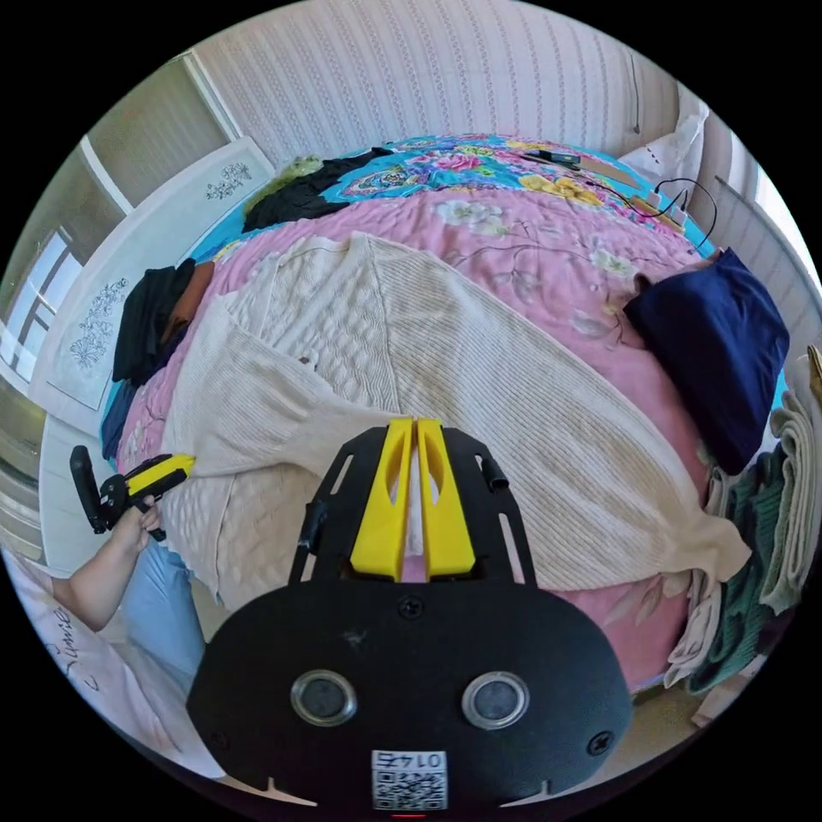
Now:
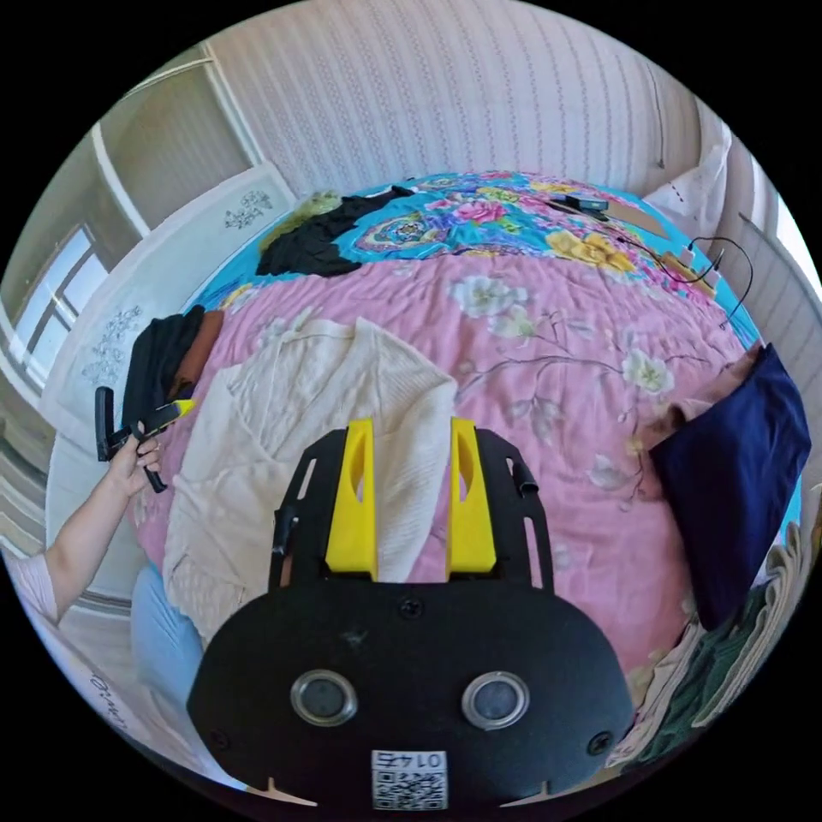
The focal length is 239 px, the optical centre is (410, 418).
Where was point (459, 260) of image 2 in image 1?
[440, 193]
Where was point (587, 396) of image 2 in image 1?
[560, 270]
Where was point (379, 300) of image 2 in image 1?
[370, 222]
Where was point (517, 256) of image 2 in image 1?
[492, 190]
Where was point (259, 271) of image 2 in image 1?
[245, 229]
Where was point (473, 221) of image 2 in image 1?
[451, 169]
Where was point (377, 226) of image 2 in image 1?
[360, 178]
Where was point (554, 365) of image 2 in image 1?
[527, 250]
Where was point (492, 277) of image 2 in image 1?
[470, 202]
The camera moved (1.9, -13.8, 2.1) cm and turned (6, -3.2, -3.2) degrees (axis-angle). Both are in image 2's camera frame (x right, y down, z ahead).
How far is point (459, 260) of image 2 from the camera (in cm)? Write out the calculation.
Match in image 1: (440, 193)
Lens distortion: too large to triangulate
Estimated depth ≈ 42.9 cm
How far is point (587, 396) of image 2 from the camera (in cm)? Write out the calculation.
Match in image 1: (560, 270)
Lens distortion: too large to triangulate
Estimated depth ≈ 24.2 cm
